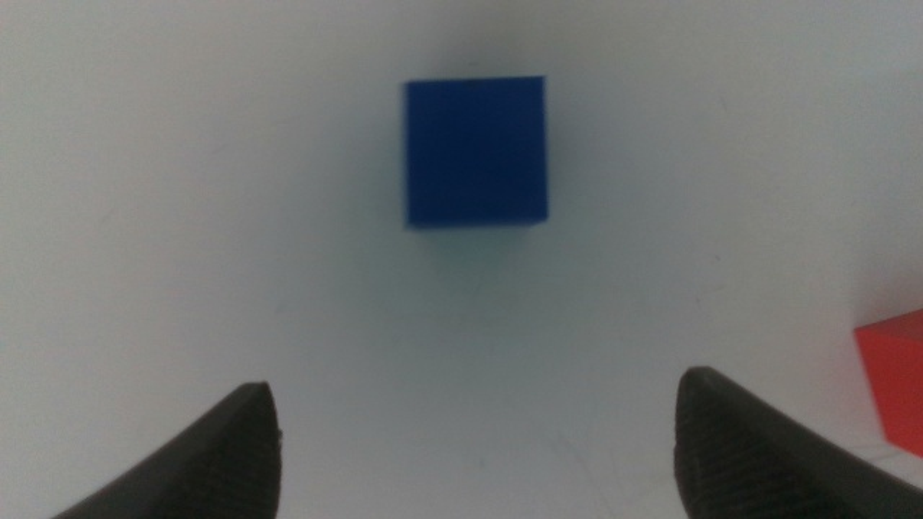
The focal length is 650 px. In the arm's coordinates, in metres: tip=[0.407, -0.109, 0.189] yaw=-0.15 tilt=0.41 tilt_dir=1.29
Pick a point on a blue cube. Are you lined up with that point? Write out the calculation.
Blue cube: pixel (476, 117)
Where the gripper would land: (454, 349)
Gap right in the image ~ 0.009 m
Gap up in the image ~ 0.086 m
Image right, in the arm's axes = (cos(yaw), sin(yaw)) = (cos(-0.15), sin(-0.15)) = (0.989, -0.149)
Image up, in the arm's axes = (-sin(yaw), cos(yaw)) = (0.149, 0.989)
Move = gap right * image right + gap up * image up = 0.009 * (0.989, -0.149) + 0.086 * (0.149, 0.989) = (0.022, 0.084) m
New position = tip + move = (0.407, -0.109) + (0.022, 0.084) = (0.429, -0.025) m
Length of the move = sqrt(0.022**2 + 0.084**2) = 0.087 m
Lined up (within 0.02 m)? 0.087 >= 0.02, so no
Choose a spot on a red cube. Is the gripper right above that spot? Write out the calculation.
Red cube: pixel (889, 339)
Where the gripper would land: (454, 349)
Gap right in the image ~ 0.172 m
Gap up in the image ~ 0.000 m
Image right, in the arm's axes = (cos(yaw), sin(yaw)) = (cos(-0.15), sin(-0.15)) = (0.989, -0.149)
Image up, in the arm's axes = (-sin(yaw), cos(yaw)) = (0.149, 0.989)
Move = gap right * image right + gap up * image up = 0.172 * (0.989, -0.149) + 0.000 * (0.149, 0.989) = (0.170, -0.026) m
New position = tip + move = (0.407, -0.109) + (0.170, -0.026) = (0.577, -0.135) m
Length of the move = sqrt(0.170**2 + (-0.026)**2) = 0.172 m
Lined up (within 0.02 m)? 0.172 >= 0.02, so no
